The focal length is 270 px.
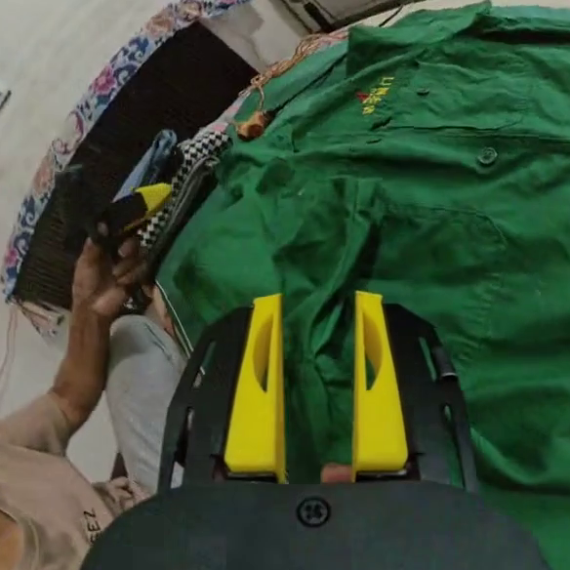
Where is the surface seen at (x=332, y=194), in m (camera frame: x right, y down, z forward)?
(0.048, -0.096, 0.279)

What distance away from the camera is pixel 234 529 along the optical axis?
0.130 feet

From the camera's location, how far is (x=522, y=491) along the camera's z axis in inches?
3.40

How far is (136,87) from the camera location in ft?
2.74

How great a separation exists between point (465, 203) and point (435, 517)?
8.19 inches

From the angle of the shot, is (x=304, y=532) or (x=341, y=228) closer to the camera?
(x=304, y=532)

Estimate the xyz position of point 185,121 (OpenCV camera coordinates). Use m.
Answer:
(-0.418, -0.663, 0.983)

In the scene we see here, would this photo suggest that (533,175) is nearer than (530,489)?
No

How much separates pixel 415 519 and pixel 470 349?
0.14 metres

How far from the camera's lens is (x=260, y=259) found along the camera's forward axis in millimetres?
307

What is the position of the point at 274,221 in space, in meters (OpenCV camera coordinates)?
(-0.013, -0.078, 0.330)

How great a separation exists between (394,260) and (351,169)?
125 mm

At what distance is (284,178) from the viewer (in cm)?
35.2

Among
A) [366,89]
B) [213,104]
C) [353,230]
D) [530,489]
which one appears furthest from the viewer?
[213,104]

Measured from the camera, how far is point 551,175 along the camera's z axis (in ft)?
0.42

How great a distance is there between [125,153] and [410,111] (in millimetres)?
1064

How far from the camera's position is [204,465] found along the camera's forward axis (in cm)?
5.9

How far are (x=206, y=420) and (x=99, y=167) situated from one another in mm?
1192

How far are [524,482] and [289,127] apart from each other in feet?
1.68

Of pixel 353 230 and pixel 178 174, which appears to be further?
pixel 178 174

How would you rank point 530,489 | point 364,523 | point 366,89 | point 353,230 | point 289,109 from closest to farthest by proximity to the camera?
point 364,523
point 530,489
point 353,230
point 366,89
point 289,109

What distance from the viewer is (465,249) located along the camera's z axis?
6.52 inches

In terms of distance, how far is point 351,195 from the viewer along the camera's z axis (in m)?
0.26
